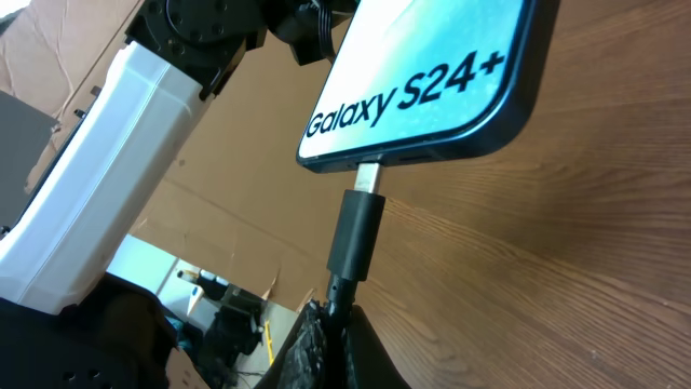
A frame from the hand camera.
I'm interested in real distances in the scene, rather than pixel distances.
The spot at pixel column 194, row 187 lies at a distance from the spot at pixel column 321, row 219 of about 313 mm.
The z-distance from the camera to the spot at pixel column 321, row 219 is 902 mm.
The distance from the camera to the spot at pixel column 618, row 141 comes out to 411 mm.
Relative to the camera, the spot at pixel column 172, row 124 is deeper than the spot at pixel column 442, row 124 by 159 mm.
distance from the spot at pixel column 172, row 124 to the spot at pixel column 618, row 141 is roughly 474 mm
